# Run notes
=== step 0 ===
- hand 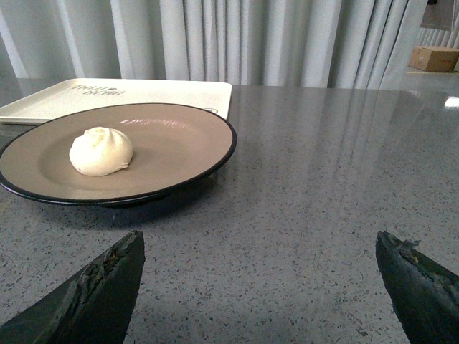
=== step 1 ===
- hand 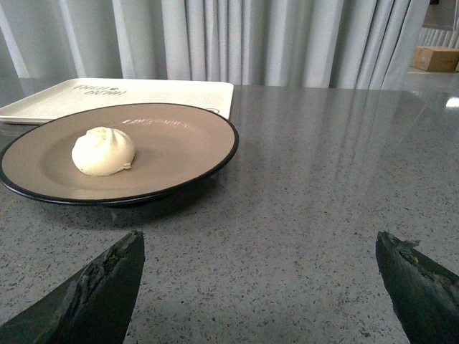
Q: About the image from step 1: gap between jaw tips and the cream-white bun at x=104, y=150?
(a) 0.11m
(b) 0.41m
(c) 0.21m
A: c
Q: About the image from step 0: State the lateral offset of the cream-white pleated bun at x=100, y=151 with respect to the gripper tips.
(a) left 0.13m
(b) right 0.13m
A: a
